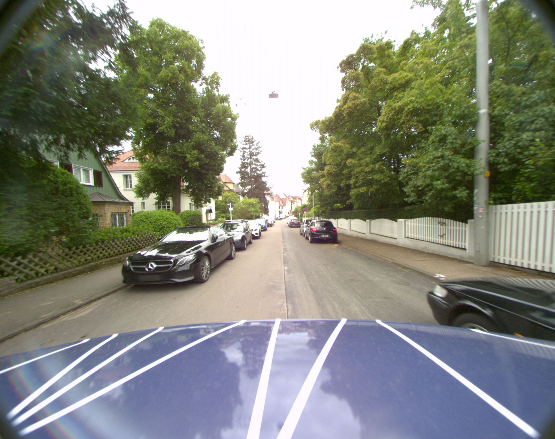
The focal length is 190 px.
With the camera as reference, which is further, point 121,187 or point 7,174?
point 121,187

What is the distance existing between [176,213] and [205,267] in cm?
1620

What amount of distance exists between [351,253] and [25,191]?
11107 mm

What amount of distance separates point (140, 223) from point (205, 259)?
25.2 feet

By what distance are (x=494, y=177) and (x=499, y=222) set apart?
1.43m

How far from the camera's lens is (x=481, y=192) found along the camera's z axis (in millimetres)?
5104

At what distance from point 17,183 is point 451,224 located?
12458mm

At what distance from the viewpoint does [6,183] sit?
4.60 metres

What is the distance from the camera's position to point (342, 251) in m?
10.2

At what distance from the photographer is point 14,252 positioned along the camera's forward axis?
14.3 ft

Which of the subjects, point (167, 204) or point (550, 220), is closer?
point (550, 220)

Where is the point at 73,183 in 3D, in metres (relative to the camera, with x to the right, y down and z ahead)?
(-8.93, -1.67, 8.50)

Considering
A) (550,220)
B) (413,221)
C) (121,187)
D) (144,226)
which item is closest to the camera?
(550,220)

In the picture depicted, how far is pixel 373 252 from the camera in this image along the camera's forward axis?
28.9 feet

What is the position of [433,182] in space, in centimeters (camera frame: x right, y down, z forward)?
(456, -115, 574)

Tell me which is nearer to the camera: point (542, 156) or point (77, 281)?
point (542, 156)

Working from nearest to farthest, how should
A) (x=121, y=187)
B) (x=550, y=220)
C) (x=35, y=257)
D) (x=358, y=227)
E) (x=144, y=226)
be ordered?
(x=550, y=220)
(x=35, y=257)
(x=144, y=226)
(x=358, y=227)
(x=121, y=187)

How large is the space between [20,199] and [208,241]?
4750 mm

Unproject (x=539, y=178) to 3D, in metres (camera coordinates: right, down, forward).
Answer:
(5.94, -0.97, 4.44)

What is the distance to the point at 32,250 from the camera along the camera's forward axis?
15.7ft

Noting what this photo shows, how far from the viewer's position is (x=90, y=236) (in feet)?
21.3

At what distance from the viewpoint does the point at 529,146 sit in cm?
442

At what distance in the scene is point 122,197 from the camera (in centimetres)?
1423
